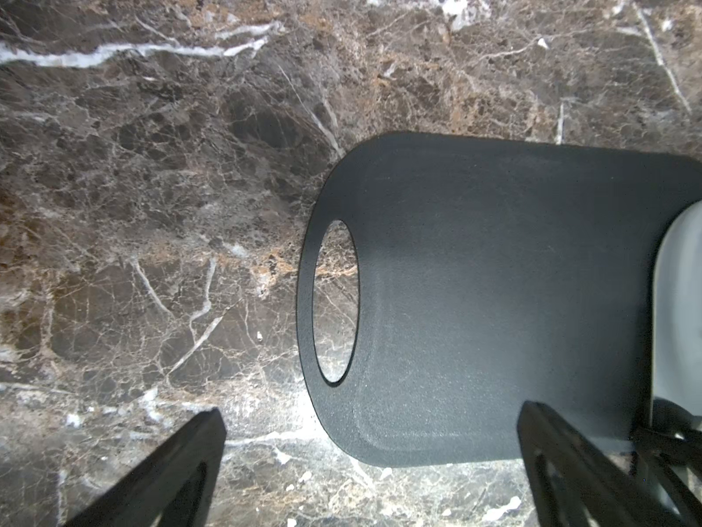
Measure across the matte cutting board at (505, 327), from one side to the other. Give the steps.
Physical size ≈ 21.2 cm
Opposite edges: (495, 459), (520, 142)
Size in the image = sqrt((520 - 495)^2 + (459 - 142)^2) = 318 px
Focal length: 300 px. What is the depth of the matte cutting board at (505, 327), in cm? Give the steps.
Distance = focal length * physical size / size in the image = 300 * 21.2 / 318 = 20.0 cm
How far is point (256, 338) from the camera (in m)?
0.19
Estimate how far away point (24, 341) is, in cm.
17.1
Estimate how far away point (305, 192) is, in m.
0.19
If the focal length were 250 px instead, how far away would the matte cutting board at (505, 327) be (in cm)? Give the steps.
Distance = focal length * physical size / size in the image = 250 * 21.2 / 318 = 16.7 cm
